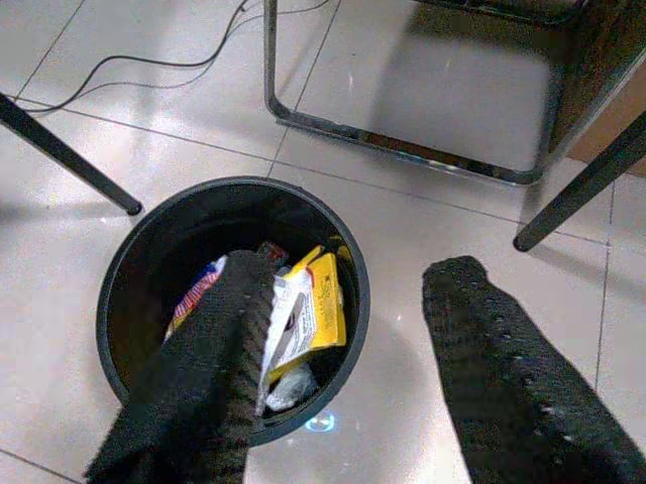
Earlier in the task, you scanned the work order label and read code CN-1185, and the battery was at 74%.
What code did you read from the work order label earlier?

The code on the work order label was CN-1185.

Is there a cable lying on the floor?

Yes, a thin dark cable runs across the floor.

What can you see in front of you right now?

I see a round black bin with some rubbish in it on a shiny tiled floor, with furniture legs and a cable around it and my two dark gripper fingers in the foreground.

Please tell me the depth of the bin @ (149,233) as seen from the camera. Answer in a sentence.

The bin @ (149,233) is at a depth of 41.6 cm.

